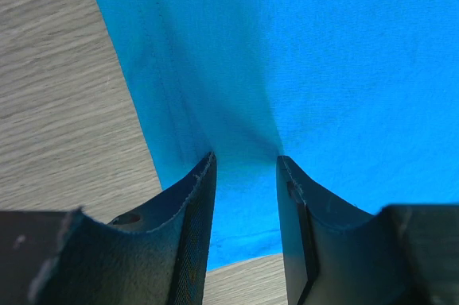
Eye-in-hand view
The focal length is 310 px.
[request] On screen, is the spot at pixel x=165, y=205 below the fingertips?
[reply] Yes.
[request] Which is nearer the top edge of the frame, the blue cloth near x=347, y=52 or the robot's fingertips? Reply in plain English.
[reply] The blue cloth near x=347, y=52 is closer to the top edge than the robot's fingertips.
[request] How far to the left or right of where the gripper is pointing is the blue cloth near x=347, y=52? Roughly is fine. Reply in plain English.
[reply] For the blue cloth: 4 centimetres to the right.
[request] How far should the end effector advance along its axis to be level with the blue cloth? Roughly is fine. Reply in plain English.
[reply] I'd say 3 centimetres.
